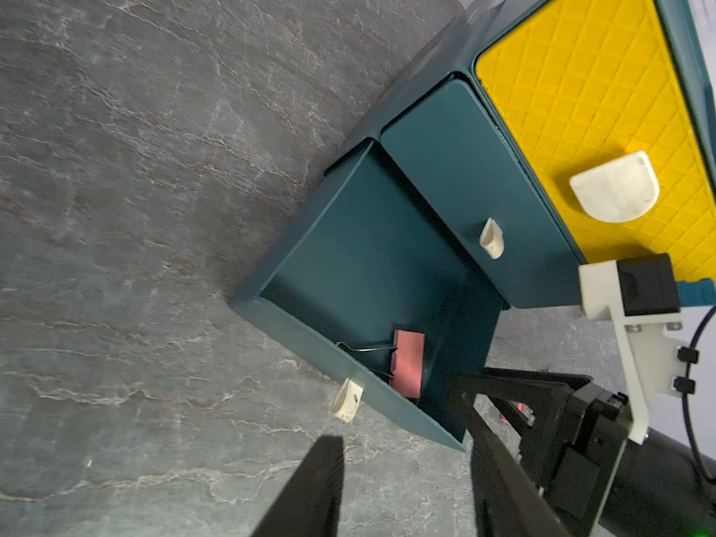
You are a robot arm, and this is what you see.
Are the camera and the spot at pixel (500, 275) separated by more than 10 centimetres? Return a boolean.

True

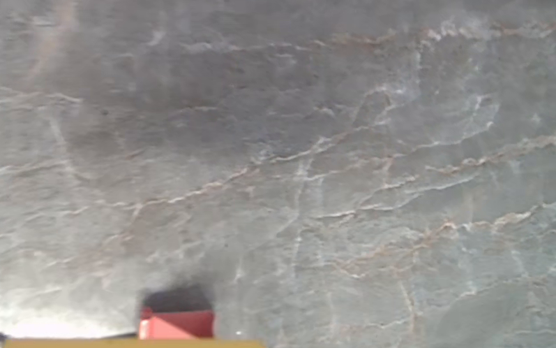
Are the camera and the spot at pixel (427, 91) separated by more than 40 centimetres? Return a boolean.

False

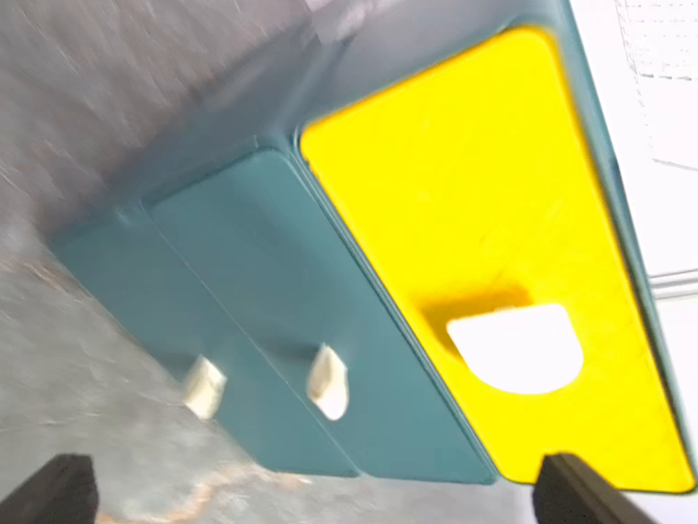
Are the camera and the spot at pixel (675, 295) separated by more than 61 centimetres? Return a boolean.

True

